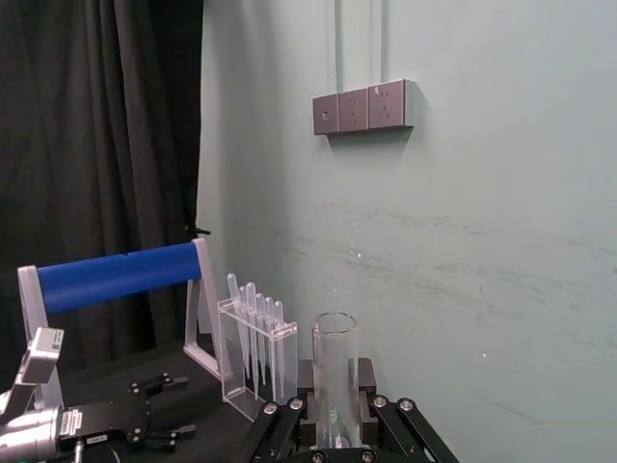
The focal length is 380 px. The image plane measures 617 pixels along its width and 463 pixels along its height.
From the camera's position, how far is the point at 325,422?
14.4 centimetres

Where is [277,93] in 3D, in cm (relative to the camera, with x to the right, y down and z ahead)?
(-10.0, -41.0, 107.4)

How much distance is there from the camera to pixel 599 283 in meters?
0.56

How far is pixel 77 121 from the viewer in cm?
104.8

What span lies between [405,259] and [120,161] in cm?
78.3

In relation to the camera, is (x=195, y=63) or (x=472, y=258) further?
(x=195, y=63)

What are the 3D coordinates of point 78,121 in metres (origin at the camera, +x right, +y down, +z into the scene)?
(-0.651, -0.325, 1.048)

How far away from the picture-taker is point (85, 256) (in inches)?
43.81

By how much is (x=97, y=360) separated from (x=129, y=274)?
0.69 metres

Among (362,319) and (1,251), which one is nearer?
(362,319)

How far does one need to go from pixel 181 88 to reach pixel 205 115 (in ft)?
0.72

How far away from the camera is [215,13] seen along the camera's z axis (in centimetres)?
126.6

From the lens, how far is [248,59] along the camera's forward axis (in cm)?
115.9

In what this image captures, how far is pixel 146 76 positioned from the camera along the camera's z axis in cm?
97.7

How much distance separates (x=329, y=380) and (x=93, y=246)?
3.792 ft

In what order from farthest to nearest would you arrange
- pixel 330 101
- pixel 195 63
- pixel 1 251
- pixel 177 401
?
pixel 195 63
pixel 1 251
pixel 330 101
pixel 177 401

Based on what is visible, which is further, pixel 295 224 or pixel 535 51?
pixel 295 224

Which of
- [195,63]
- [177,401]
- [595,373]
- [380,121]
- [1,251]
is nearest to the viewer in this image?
[595,373]

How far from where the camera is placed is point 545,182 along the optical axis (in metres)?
0.59

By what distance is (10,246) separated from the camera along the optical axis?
107.3cm

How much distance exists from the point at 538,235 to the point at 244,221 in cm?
92.2

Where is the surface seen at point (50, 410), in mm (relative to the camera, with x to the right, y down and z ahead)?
(-302, 200, 434)

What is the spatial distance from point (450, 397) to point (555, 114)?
565mm
